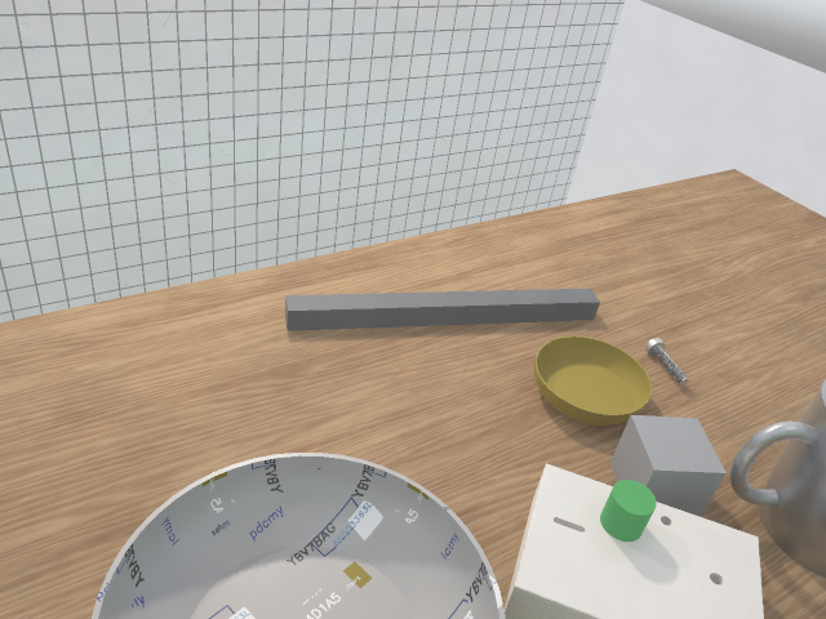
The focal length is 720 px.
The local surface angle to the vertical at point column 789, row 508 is 4°.
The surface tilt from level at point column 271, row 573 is 0°.
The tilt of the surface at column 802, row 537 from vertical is 5°.
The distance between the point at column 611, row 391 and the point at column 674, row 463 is 11.5 cm.
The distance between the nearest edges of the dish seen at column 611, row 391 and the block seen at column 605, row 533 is 7.3 cm.
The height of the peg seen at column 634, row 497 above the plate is 2.3 cm.
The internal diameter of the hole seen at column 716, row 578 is 0.7 cm.
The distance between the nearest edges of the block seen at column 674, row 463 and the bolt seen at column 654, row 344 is 8.4 cm.
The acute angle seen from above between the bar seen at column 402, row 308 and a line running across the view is 13°.
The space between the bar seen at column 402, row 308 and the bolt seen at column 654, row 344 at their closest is 5.1 cm.
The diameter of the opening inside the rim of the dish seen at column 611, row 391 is 8.4 cm.
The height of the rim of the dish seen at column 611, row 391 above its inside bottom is 1.7 cm.
